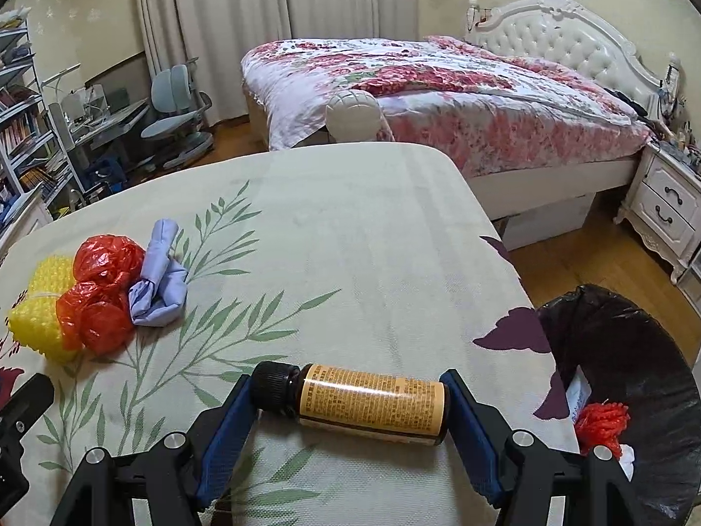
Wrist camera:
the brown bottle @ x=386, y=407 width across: 22 mm.
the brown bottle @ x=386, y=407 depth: 97 mm.
